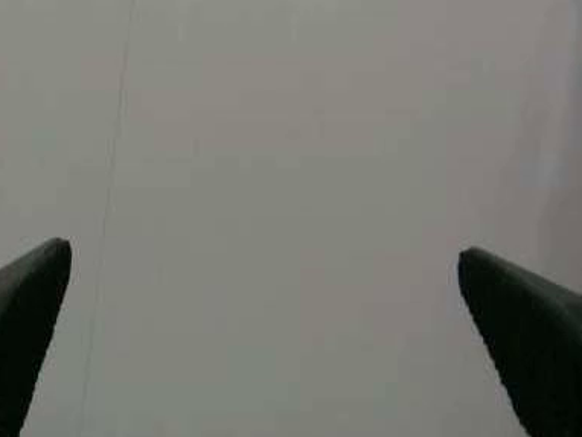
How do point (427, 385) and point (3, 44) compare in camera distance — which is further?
point (427, 385)

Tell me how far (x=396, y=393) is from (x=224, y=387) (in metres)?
0.241

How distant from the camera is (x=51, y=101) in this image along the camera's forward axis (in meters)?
0.523

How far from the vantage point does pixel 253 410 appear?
0.631m

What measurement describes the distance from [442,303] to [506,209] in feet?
0.504

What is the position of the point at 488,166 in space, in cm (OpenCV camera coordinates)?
(28.3, -5.5, 76.7)

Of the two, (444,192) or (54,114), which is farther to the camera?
(444,192)

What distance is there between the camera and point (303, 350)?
0.649 metres

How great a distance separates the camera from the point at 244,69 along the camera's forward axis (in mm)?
618

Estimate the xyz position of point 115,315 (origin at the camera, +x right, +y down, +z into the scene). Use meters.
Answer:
(-0.210, 0.087, 0.564)

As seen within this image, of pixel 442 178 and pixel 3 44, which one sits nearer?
pixel 3 44

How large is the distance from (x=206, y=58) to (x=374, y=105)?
0.233 m

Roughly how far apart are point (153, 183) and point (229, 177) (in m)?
0.095

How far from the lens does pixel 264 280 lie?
633mm

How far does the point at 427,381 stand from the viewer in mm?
712

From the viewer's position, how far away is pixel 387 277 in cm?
69.4

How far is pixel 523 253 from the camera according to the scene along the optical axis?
2.614 ft

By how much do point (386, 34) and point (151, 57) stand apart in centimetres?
32.1

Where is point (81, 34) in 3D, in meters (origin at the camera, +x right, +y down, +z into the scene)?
(-0.235, -0.156, 0.536)

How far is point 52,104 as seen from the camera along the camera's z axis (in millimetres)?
523

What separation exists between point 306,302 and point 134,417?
0.245m
